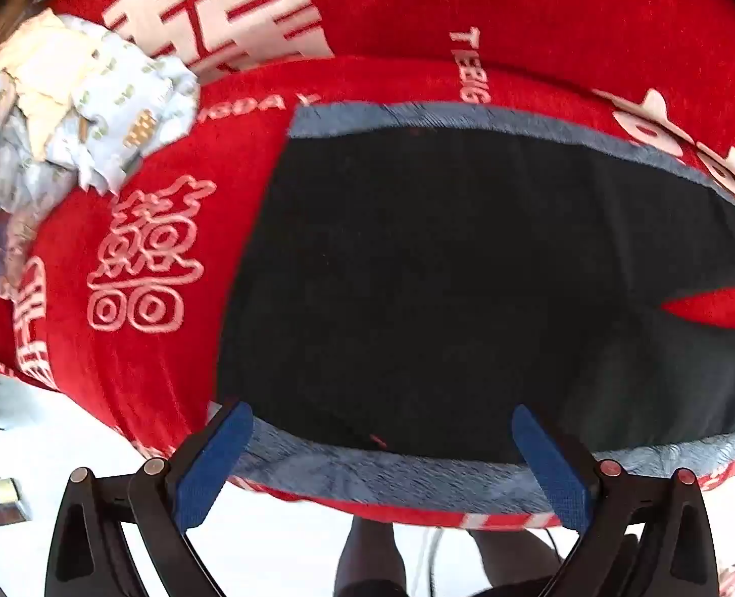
Of pixel x=487, y=492 and pixel x=276, y=547, the one with the larger depth is pixel x=276, y=547.
Pixel x=170, y=441 appears at a camera distance of 24 centimeters.
Seen from the camera, pixel x=388, y=307 lies at a depth of 22 centimeters.
Pixel x=320, y=557 and pixel x=491, y=486 are 77 centimeters apart.
